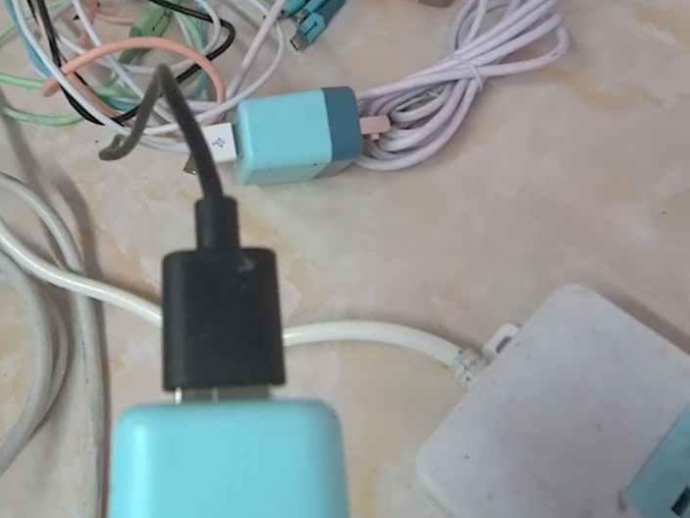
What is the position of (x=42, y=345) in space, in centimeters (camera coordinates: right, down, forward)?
(-11.7, 3.1, 23.9)

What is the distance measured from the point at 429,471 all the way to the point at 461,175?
0.12 meters

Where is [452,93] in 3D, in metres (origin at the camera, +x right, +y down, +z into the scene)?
(0.044, -0.068, 0.293)

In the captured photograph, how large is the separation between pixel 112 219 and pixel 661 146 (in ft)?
0.74

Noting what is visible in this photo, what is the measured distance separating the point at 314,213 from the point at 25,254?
0.12m

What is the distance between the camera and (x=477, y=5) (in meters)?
0.31

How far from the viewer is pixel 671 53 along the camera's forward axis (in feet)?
0.99

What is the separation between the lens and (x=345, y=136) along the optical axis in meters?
0.25

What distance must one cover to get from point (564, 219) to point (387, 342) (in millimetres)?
83

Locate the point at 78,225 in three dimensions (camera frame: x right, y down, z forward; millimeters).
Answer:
(-121, -14, 282)

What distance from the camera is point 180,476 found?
2.87 inches

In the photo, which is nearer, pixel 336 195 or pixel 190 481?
pixel 190 481

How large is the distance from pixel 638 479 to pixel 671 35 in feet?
0.63

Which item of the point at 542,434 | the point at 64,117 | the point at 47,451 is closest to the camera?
the point at 542,434

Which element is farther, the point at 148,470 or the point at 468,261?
the point at 468,261

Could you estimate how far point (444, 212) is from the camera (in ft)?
0.89

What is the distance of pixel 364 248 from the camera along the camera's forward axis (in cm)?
26.7

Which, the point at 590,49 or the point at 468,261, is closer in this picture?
the point at 468,261

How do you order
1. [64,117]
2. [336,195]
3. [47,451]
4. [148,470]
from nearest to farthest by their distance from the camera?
[148,470] < [47,451] < [336,195] < [64,117]

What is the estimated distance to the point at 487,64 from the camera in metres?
0.30

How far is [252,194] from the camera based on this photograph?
28.3 cm

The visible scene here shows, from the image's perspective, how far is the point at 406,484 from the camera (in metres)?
0.23

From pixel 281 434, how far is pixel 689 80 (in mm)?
277
